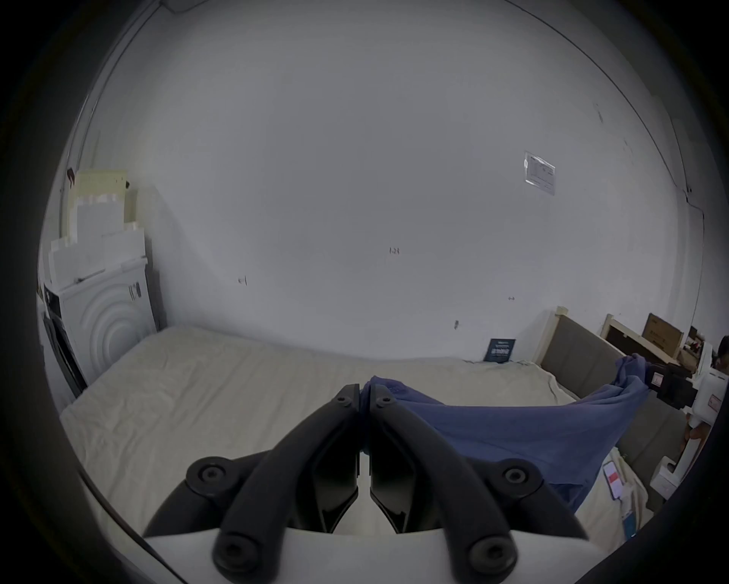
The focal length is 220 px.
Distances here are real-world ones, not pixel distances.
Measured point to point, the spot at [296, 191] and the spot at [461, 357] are 105.1 centimeters apart.
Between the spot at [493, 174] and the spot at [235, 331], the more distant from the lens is the spot at [235, 331].
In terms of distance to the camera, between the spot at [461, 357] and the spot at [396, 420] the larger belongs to the spot at [461, 357].
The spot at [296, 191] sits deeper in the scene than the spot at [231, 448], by 37.1 centimeters.
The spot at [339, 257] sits 83.1 centimeters from the camera.
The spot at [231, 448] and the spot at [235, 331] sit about 66.3 centimeters from each other.
